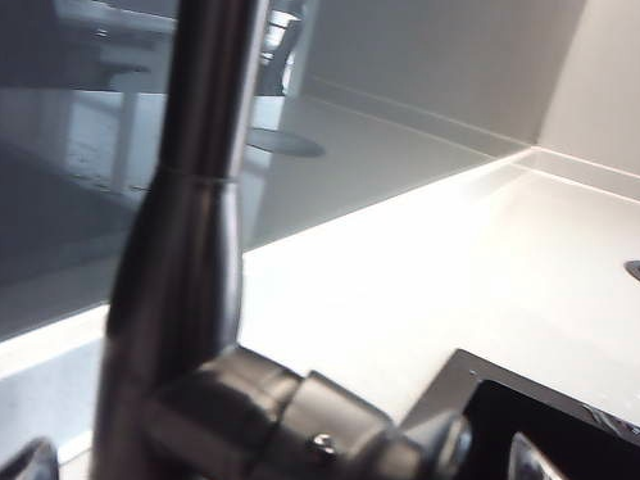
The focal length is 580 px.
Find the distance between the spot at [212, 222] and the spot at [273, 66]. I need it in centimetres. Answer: 21.1 cm.
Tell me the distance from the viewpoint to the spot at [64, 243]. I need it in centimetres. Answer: 24.8 cm.
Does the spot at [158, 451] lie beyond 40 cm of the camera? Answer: No.
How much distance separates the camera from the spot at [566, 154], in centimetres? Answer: 121.8 cm.
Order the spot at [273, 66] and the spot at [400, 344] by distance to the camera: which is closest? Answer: The spot at [273, 66].
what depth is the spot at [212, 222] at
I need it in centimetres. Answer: 16.8 cm.
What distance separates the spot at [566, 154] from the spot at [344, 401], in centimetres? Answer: 119.0 cm.
